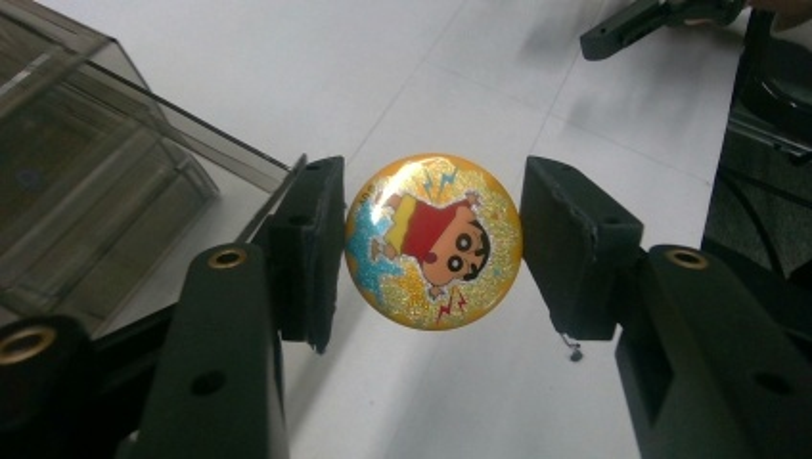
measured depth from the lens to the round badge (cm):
9
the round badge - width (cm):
4
